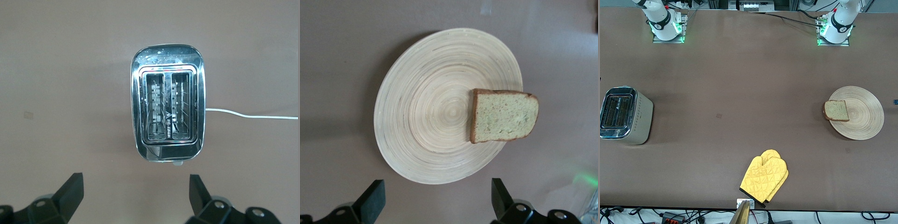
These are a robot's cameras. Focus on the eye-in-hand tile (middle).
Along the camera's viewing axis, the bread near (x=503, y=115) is 37.2 centimetres out.
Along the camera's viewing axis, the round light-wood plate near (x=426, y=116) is 33.6 centimetres out.
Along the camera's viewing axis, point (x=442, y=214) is 47.6 centimetres out.
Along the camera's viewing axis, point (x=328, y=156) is 29.1 centimetres out.
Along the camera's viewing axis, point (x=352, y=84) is 27.0 centimetres out.
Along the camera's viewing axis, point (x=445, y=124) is 36.3 centimetres out.
